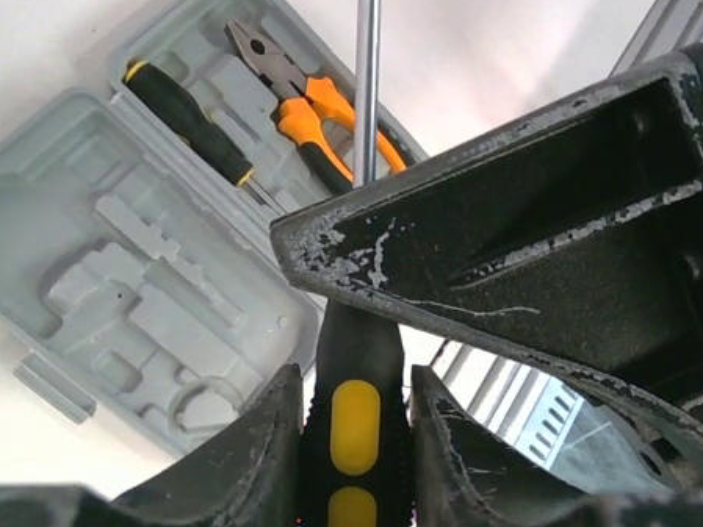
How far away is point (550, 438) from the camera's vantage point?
1.484ft

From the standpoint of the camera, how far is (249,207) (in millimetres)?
357

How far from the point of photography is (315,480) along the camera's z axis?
0.118 meters

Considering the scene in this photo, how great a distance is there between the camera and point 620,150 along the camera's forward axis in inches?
4.63

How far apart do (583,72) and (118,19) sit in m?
0.377

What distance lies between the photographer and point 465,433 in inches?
3.81

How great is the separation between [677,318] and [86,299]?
0.936 feet

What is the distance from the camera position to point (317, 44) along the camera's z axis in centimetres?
39.4

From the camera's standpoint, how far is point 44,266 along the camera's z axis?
0.321 metres

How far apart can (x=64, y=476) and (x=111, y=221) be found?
0.136 meters

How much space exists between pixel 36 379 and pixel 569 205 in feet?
0.837

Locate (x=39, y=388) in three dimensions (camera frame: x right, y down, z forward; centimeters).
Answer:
(-14.4, 5.8, 28.0)

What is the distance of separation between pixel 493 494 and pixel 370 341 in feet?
0.186

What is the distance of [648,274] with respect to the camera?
0.390 feet

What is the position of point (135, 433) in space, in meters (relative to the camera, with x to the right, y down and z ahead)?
(-0.118, 0.094, 0.330)

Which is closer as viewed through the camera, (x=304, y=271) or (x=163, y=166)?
(x=304, y=271)

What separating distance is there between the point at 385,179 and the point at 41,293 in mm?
261

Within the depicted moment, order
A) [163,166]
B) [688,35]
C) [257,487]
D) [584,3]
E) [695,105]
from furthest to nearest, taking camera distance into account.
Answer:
[688,35] → [584,3] → [163,166] → [695,105] → [257,487]

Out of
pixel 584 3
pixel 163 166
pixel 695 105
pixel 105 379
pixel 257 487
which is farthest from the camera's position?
pixel 584 3

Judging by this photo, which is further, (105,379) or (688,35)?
(688,35)

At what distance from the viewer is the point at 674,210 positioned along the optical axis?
0.377 feet

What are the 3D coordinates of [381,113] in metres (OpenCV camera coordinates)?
(0.020, -0.098, 0.409)

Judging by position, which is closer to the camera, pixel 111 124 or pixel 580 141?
pixel 580 141
